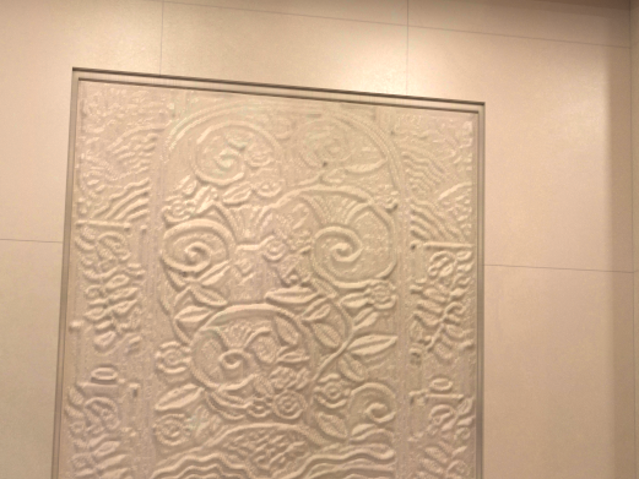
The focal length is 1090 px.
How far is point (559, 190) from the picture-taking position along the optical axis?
2935mm

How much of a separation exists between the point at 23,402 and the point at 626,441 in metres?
1.54

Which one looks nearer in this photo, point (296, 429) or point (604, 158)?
point (296, 429)

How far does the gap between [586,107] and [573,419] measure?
34.0 inches

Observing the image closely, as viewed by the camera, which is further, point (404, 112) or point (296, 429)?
point (404, 112)

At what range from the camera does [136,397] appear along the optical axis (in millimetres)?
2706

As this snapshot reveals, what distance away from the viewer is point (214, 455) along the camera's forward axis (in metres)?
2.70

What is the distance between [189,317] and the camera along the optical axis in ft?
9.07

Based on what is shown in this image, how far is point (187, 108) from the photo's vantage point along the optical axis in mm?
2865

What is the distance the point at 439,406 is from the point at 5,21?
145cm

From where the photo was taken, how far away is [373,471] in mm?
2745

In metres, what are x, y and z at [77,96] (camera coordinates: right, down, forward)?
(-0.60, -0.36, 2.83)

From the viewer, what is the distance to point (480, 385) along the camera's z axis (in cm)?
281

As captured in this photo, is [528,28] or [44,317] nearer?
[44,317]

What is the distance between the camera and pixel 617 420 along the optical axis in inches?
111

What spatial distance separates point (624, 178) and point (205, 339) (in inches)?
48.2

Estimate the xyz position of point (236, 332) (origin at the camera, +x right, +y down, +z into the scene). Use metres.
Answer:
(-0.21, 0.24, 2.77)

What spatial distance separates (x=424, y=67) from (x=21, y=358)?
128 cm

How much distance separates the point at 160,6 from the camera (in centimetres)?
288

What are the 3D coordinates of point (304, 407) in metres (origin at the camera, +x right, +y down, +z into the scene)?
(-0.04, 0.43, 2.76)

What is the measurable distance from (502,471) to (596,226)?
2.36 feet
